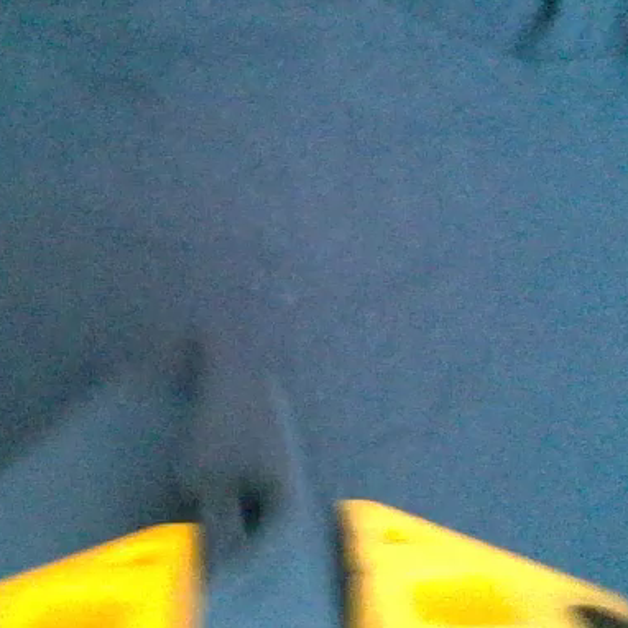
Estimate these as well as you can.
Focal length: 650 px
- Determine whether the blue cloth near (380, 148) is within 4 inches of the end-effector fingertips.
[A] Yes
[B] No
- B
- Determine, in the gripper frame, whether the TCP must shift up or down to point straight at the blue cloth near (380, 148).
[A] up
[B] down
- A
